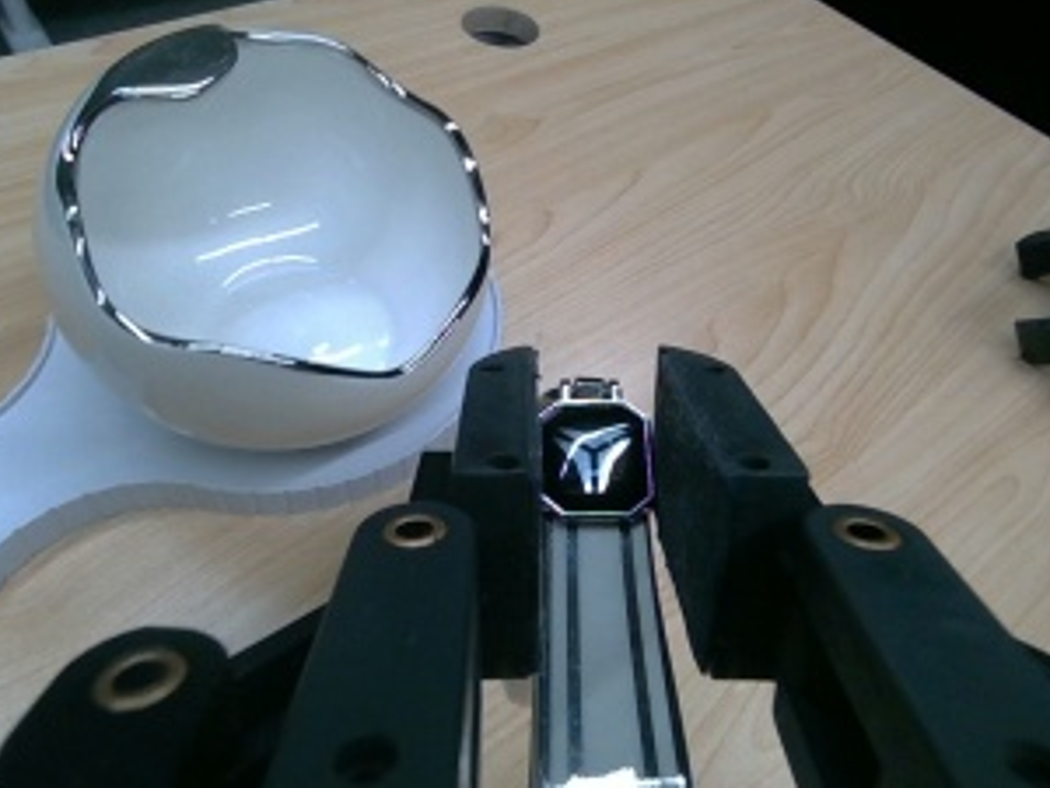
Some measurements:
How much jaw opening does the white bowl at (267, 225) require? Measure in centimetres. It's about 11.9 centimetres across.
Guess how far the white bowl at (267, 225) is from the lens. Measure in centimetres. Close to 27.4 centimetres.
